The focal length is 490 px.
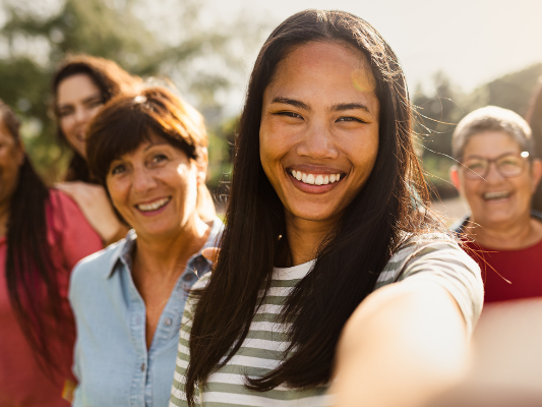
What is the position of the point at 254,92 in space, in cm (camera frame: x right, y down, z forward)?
(-5, -35, 155)

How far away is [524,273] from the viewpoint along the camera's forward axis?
2363 mm

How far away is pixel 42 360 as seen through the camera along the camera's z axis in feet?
9.02

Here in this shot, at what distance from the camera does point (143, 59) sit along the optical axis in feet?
56.0

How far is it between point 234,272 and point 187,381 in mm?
368

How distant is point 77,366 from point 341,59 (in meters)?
1.99

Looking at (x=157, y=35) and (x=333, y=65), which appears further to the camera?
(x=157, y=35)

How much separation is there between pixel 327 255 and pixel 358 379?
0.72 meters

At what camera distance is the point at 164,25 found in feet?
58.4

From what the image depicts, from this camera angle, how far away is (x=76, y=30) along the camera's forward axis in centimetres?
1646

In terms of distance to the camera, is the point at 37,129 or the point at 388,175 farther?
the point at 37,129

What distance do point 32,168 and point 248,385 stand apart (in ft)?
8.24

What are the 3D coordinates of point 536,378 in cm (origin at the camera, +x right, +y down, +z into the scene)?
(32, 21, 58)

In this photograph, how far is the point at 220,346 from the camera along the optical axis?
1.47 meters

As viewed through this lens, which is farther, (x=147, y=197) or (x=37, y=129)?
(x=37, y=129)

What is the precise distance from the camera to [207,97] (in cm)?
1793

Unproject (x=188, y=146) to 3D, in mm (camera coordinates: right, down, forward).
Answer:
(-397, -278, 2392)

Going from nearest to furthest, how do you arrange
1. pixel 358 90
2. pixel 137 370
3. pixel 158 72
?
pixel 358 90 → pixel 137 370 → pixel 158 72

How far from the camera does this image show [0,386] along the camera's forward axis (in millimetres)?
2692

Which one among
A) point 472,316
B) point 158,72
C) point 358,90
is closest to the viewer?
point 472,316

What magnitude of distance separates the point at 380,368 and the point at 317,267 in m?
0.73

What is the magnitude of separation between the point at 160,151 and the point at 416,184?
1.26 meters

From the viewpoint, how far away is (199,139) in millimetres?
2448
